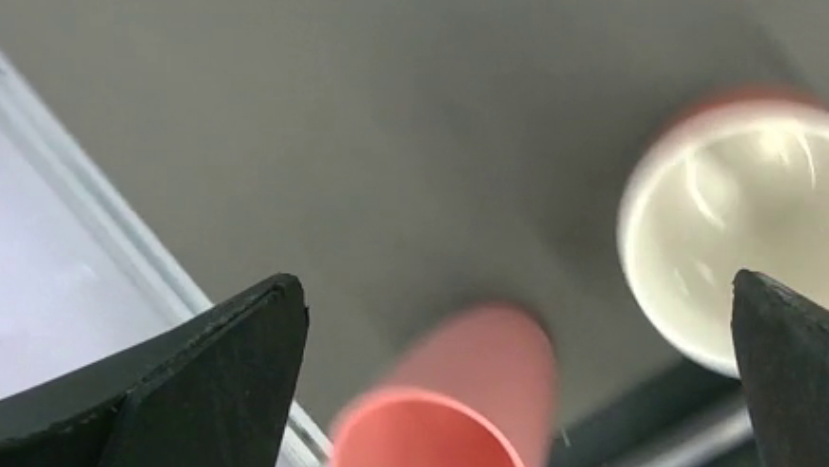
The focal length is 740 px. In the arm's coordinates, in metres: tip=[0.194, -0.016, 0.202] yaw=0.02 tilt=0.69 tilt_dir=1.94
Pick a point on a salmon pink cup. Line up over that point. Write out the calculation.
Salmon pink cup: at (446, 452)
Spot straight below the gripper: (638, 146)
Error right in the picture: about -0.076 m
Error up in the picture: about -0.134 m
Picture right, in the arm's axes = (cos(yaw), sin(yaw)) = (cos(0.02), sin(0.02)) = (1.000, 0.020)
Picture up, in the arm's axes = (-sin(yaw), cos(yaw)) = (-0.020, 1.000)
Move = error right * picture right + error up * picture up = -0.076 * (1.000, 0.020) + (-0.134) * (-0.020, 1.000) = (-0.073, -0.136) m
Target = tip + move = (0.194, -0.016) + (-0.073, -0.136) = (0.121, -0.152) m
Distance to move = sqrt((-0.073)^2 + (-0.136)^2) = 0.154 m
Lined up to begin with (within 0.02 m)? 0.154 >= 0.02, so no
